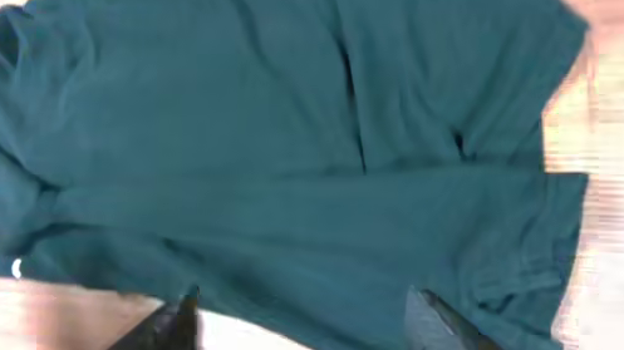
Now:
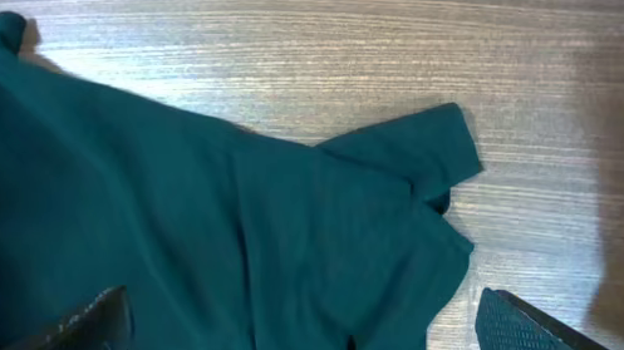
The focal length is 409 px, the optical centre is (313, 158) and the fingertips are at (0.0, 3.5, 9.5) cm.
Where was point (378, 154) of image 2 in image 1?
out of view
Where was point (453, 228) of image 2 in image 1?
[563, 4]
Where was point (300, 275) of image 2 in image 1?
[402, 75]
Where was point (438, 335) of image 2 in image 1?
[554, 121]
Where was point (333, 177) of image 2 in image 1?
out of view
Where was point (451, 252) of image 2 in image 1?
[561, 26]
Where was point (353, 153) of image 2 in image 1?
out of view
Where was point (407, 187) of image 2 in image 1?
out of view
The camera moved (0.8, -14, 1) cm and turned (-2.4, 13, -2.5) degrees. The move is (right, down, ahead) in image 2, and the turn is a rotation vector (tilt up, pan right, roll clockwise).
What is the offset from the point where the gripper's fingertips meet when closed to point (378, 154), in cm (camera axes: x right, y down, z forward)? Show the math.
In image 1: out of view, so can't triangulate
Depth by eye ≈ 26.6 cm
Right of the camera = (x − centre x) × depth / focal length = (378 − 313) × 26.6 / 409 = 4.2 cm
Down from the camera = (y − centre y) × depth / focal length = (154 − 158) × 26.6 / 409 = -0.3 cm
From the fingertips = (right, down, depth) − fingertips = (4.2, -0.3, 26.6) − (0.0, 3.5, 9.5) = (4.2, -3.8, 17.1) cm
Between the fingers? no
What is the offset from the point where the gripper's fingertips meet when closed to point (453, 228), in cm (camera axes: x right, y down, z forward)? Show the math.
In image 1: (563, 4)
Lens distortion: small
Corrected for the turn = (563, 4) rotated by (2.4, -13, 2.5) degrees = (458, 9)
Disparity in y = 9 − 228 = -219 px
Pixels from centre = 9 − 158 = -149 px
Depth = (focal length × move down − pixels from centre × move ahead) / disparity = (409 × (-14) − (-149) × 1) / (-219) = (-5726 − (-149)) / (-219) = -5577 / (-219) = 25.5 cm
Right of the camera ≈ 8.8 cm
Down from the camera ≈ 4.5 cm
From the fingertips = (right, down, depth) − fingertips = (8.8, 4.5, 25.5) − (0.0, 3.5, 9.5) = (8.8, 1.0, 16.0) cm
Between the fingers? no
